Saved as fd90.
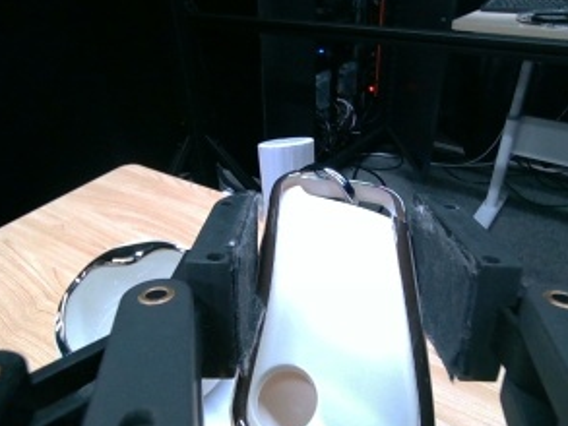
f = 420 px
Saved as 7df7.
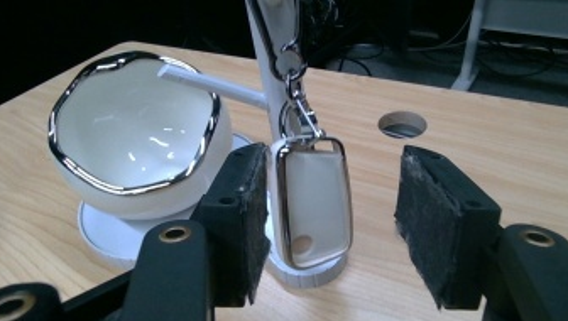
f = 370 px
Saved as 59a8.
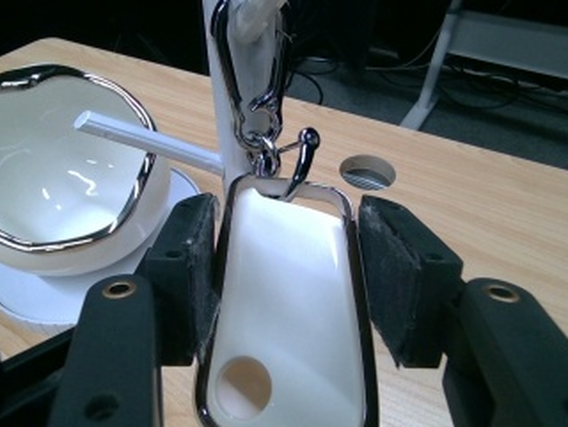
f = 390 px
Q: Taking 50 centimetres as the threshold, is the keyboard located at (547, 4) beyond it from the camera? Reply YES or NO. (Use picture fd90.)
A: YES
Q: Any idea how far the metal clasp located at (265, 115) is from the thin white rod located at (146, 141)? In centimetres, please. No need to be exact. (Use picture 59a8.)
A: 4
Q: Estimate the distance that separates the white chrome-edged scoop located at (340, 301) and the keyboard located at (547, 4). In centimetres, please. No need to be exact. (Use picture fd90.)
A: 136
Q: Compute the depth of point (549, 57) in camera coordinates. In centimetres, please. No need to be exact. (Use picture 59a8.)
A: 134
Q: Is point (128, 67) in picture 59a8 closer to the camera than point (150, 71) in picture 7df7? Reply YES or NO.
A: NO
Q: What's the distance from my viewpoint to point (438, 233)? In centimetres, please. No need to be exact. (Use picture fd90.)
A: 8
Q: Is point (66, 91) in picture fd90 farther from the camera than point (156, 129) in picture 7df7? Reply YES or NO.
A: YES
